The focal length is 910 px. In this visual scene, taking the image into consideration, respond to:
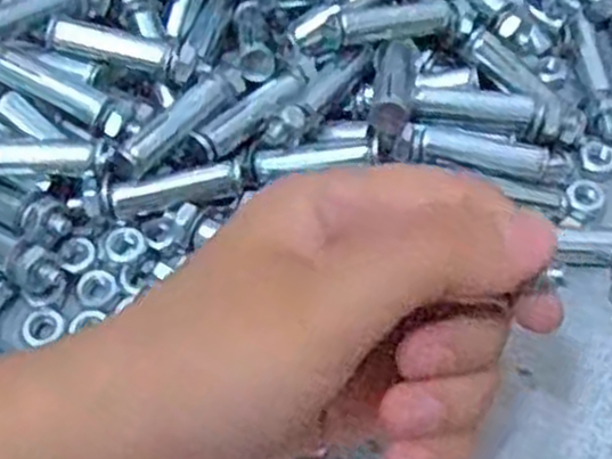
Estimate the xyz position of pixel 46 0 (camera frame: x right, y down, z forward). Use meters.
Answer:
(-0.089, -0.079, 0.311)

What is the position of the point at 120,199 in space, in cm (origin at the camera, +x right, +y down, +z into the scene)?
(-5.9, -1.0, 28.9)

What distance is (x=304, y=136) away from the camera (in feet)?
0.974

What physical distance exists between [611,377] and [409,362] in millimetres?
105

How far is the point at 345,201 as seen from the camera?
0.206 metres

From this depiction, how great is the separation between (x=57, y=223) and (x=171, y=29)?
91 millimetres

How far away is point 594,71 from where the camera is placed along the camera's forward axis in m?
0.326

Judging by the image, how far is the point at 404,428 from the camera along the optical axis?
0.199m

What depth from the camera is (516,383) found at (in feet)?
0.905

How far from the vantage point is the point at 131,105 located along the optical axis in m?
0.303

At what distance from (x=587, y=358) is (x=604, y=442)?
2.6 centimetres

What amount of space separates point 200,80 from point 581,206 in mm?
135

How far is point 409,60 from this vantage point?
1.028 ft

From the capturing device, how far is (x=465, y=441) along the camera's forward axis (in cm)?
21.0

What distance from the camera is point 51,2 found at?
12.29 inches

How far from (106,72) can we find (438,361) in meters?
0.168

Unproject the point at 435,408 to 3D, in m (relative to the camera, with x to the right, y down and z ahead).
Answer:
(0.028, 0.039, 0.200)
